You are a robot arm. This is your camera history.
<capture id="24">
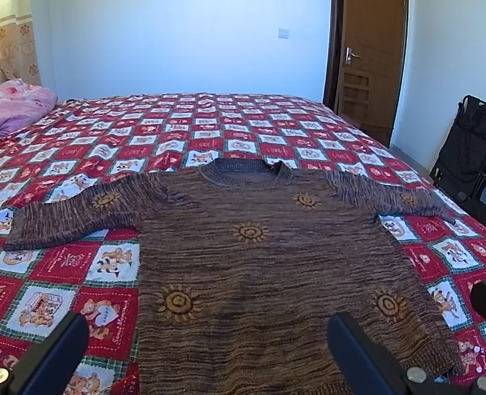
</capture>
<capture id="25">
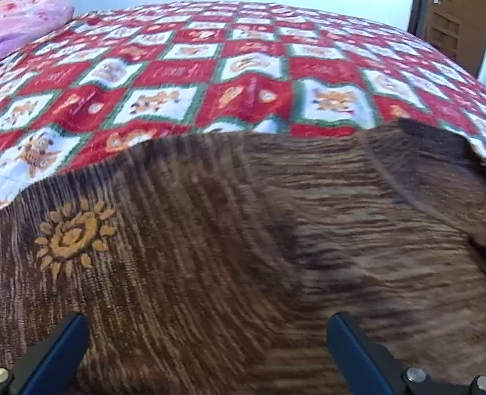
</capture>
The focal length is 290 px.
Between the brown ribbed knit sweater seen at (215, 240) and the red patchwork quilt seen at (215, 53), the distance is 1 foot.
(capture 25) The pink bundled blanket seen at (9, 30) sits 2 feet from the camera.
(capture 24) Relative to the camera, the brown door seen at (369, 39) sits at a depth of 7 feet.
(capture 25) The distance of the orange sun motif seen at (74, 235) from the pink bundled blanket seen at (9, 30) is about 3 feet.
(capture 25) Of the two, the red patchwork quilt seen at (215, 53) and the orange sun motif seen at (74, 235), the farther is the red patchwork quilt.
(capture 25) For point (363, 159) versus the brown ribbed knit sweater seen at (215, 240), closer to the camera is the brown ribbed knit sweater seen at (215, 240).
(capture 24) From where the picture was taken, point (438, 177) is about 6 feet away.
